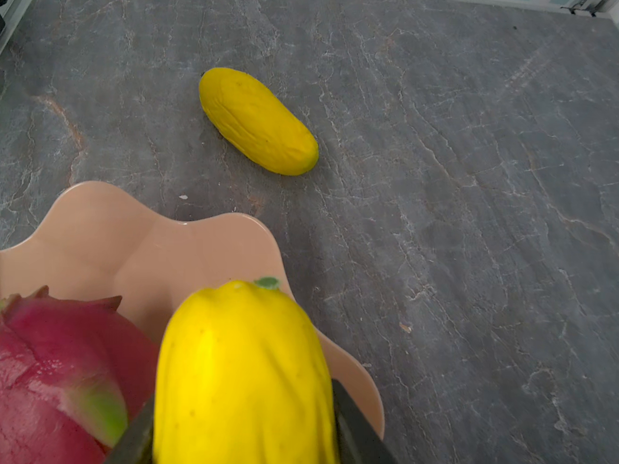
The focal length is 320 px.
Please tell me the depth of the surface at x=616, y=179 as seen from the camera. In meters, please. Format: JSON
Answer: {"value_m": 0.358}
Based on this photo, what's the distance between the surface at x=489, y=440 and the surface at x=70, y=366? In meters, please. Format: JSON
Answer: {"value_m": 0.248}
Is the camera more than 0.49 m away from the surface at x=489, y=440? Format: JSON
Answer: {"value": false}
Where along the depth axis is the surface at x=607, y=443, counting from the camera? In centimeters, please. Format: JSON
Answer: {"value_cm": 25.0}
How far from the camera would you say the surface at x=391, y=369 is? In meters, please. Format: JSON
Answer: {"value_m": 0.232}
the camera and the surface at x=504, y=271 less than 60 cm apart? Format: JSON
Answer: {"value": true}
